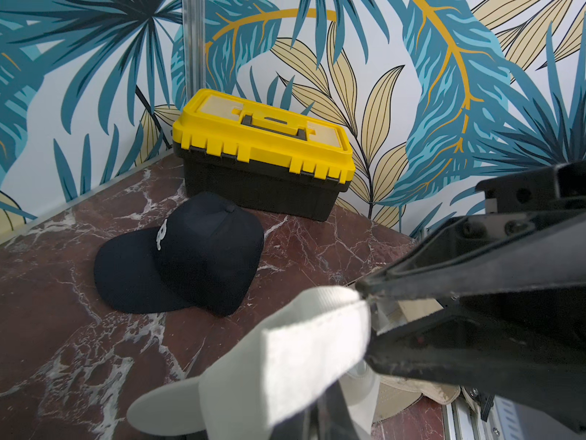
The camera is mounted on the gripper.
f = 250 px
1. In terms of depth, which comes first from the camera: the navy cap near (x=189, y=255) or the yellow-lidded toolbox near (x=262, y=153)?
The navy cap
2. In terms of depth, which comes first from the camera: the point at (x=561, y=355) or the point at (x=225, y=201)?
The point at (x=561, y=355)
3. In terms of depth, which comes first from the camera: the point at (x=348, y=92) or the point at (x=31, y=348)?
The point at (x=31, y=348)
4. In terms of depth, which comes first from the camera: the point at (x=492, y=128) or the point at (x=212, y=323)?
The point at (x=212, y=323)
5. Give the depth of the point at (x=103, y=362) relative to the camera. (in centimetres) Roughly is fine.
32 cm
